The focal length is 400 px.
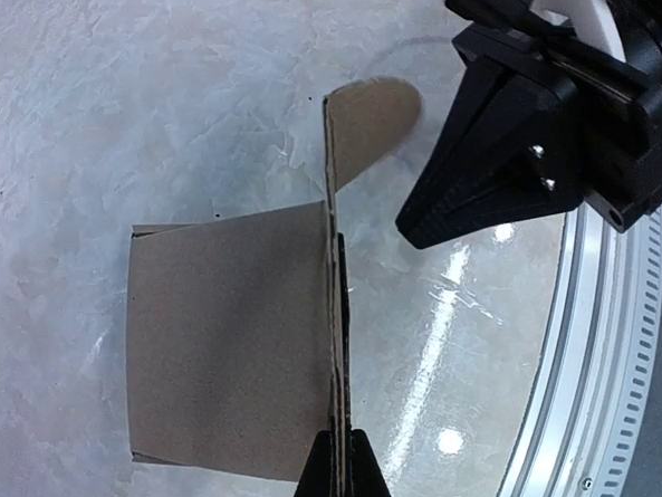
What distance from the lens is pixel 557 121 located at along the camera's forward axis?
0.366ft

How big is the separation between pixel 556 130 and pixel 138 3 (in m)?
0.357

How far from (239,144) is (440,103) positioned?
15.6 centimetres

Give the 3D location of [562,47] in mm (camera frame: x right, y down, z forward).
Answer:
(82, -72, 111)

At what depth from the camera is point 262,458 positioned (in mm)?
129

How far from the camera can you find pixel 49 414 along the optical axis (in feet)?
0.647

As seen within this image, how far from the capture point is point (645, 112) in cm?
8.6

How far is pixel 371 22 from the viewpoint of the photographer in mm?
301

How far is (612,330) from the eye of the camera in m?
0.253

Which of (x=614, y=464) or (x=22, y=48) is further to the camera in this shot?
(x=22, y=48)

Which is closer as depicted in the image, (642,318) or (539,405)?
(539,405)

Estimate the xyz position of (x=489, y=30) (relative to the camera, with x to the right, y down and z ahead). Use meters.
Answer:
(0.067, -0.092, 0.140)

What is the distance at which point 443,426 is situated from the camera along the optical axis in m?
0.225

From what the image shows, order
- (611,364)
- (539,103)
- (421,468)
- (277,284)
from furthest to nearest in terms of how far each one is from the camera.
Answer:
(611,364)
(421,468)
(277,284)
(539,103)

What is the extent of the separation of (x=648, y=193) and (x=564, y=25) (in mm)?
68

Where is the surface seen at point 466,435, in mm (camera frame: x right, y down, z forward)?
(87, 120, 224)

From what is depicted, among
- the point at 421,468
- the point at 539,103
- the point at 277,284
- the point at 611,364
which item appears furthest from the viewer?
the point at 611,364

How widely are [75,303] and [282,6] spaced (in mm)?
286

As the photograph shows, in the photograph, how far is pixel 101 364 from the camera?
21.1 centimetres

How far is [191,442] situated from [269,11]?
0.320m

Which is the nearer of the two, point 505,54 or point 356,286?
point 505,54

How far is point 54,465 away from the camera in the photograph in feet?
0.618

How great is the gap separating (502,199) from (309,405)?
0.365 ft
